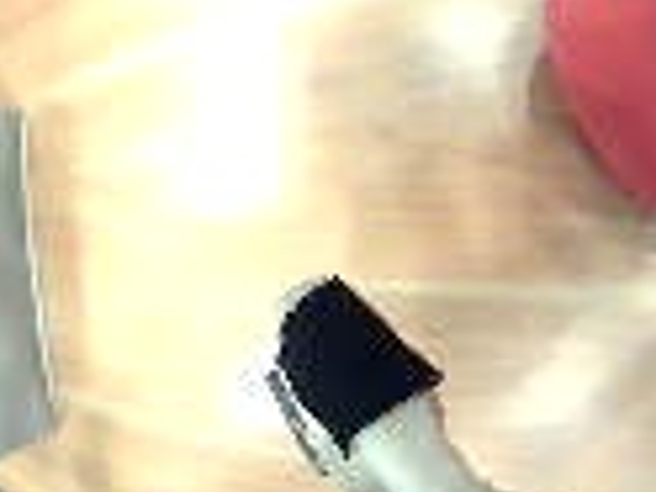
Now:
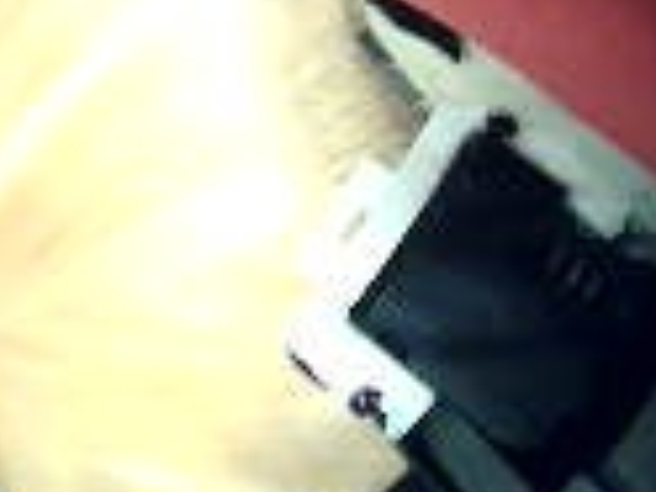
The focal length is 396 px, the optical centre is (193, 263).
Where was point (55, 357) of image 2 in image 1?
[303, 178]
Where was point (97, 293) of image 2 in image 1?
[403, 123]
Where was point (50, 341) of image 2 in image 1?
[302, 163]
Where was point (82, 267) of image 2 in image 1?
[390, 100]
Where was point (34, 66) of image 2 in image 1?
out of view
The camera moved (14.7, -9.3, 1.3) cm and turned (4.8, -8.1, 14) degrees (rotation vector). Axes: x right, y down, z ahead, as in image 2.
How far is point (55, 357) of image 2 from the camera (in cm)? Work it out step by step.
Same point in image 1: (303, 178)
Lens distortion: small
Corrected for the turn = (303, 178) rotated by (-4.8, 8.1, -14) degrees = (342, 177)
Shift in x = 342 − 55 = 287 px
Pixels from centre = 342 − 193 = 149 px
Depth = (focal length × move right − pixels from centre × move ahead) ÷ shift = (396 × 14.7 − 149 × 1.3) ÷ 287 = (5821.2 − 193.7) ÷ 287 = 5627.5 ÷ 287 = 19.6 cm
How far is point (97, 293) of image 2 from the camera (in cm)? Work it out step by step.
Same point in image 1: (403, 123)
Lens distortion: too large to triangulate
Depth ≈ 15.4 cm
